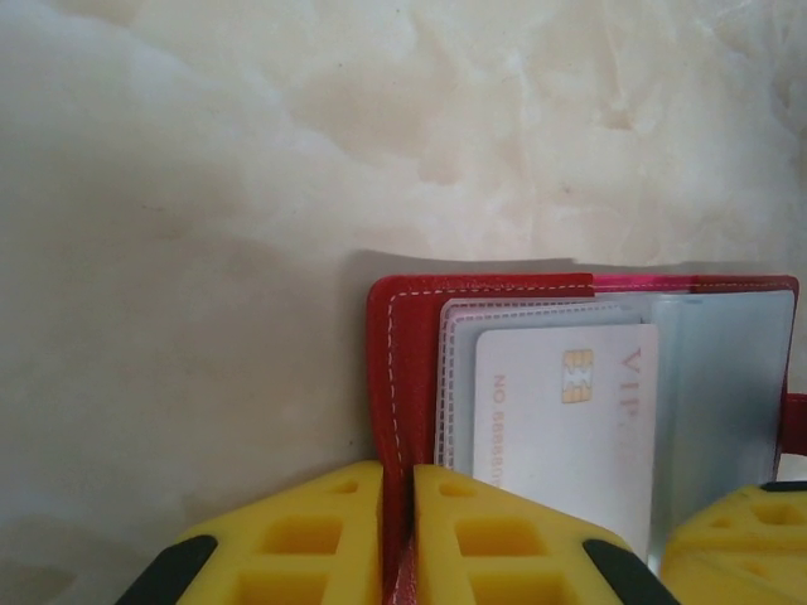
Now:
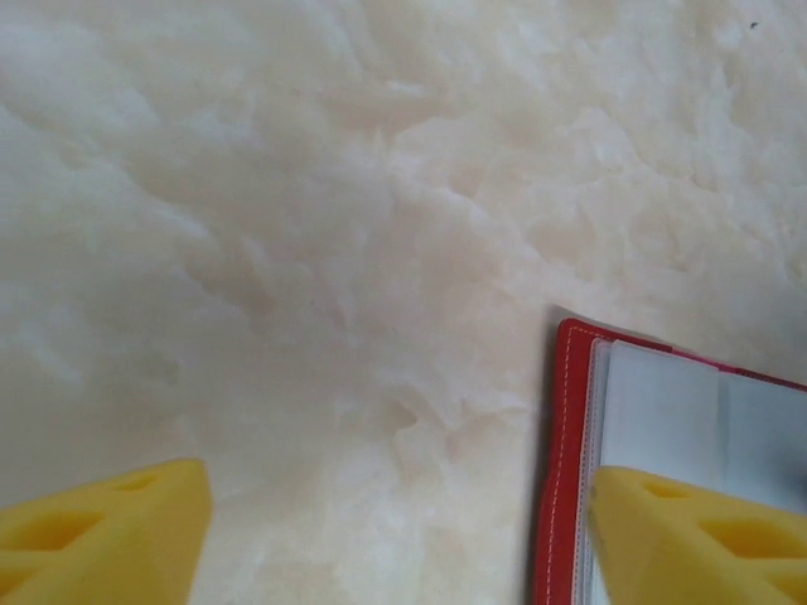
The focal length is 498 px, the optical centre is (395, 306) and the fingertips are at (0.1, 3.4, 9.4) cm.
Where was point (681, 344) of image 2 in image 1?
[613, 262]
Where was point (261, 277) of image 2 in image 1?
out of view
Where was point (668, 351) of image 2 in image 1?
[586, 282]
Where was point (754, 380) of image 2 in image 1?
[721, 294]
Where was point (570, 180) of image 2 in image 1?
out of view
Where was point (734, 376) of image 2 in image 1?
[690, 297]
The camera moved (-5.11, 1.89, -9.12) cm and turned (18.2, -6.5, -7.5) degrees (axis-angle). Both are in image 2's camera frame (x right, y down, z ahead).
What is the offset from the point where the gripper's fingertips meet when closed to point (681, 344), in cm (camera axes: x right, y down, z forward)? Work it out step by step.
Same point in image 1: (613, 262)
Lens distortion: small
Without the rotation = (613, 262) rotated by (-18.2, 6.5, 7.5) degrees = (687, 460)
Parallax in y = 460 - 344 = 116 px
Pixels from centre = 460 - 306 = 154 px
Depth = (focal length * move down - pixels from centre * move ahead) / parallax = (498 * 1.89 - 154 * (-9.12)) / 116 = (941.22 - (-1404.48)) / 116 = 2345.7 / 116 = 20.2 cm
Right of the camera: about 11.8 cm
Down from the camera: about 1.6 cm
Offset = (right, down, depth) - fingertips = (11.8, 1.6, 20.2) - (0.1, 3.4, 9.4) = (11.7, -1.8, 10.8) cm
If I closed now, would that point be between the fingertips? no
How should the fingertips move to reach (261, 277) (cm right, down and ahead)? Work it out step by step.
Same point in image 1: out of view, so can't triangulate
Depth by eye: about 13.9 cm
Right of the camera = (x - centre x) * depth / focal length = (261 - 395) * 13.9 / 498 = -3.7 cm
Down from the camera = (y - centre y) * depth / focal length = (277 - 306) * 13.9 / 498 = -0.8 cm
Offset = (right, down, depth) - fingertips = (-3.7, -0.8, 13.9) - (0.1, 3.4, 9.4) = (-3.8, -4.2, 4.5) cm
If I closed now, would that point be between the fingertips? no
